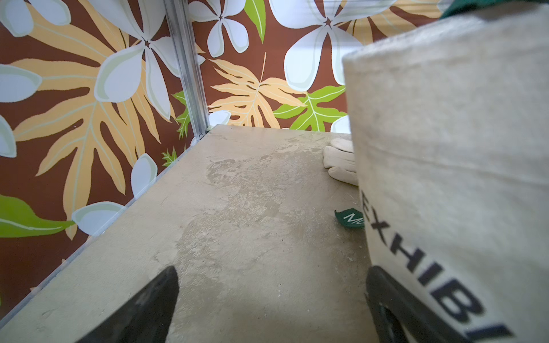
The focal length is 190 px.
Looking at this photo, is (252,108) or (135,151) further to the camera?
(252,108)

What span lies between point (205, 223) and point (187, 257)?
0.158 ft

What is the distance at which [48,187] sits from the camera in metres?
0.239

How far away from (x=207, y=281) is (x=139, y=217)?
5.79 inches

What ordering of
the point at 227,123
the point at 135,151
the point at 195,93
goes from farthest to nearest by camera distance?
the point at 227,123
the point at 195,93
the point at 135,151

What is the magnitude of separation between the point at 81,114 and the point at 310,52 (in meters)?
0.419

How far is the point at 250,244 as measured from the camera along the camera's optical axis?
23.5 centimetres

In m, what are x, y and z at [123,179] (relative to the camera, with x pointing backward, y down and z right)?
(-0.341, 0.017, -0.267)

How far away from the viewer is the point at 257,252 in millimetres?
227

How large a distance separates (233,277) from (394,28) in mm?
493

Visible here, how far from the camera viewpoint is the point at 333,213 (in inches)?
10.77

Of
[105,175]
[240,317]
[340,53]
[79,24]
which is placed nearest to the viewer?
[240,317]

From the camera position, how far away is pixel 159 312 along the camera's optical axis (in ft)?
0.254

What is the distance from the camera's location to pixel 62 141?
248 mm

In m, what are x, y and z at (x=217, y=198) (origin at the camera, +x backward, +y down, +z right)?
(-0.301, 0.043, -0.088)

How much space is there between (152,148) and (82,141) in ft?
0.424

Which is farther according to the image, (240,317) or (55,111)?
(55,111)

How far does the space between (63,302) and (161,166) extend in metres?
0.279

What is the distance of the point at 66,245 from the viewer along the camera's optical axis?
10.44 inches

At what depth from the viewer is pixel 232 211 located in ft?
0.919

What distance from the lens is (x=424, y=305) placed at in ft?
0.221

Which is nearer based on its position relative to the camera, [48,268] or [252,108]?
[48,268]

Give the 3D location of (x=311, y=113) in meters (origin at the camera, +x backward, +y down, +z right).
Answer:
(-0.492, -0.134, 0.098)
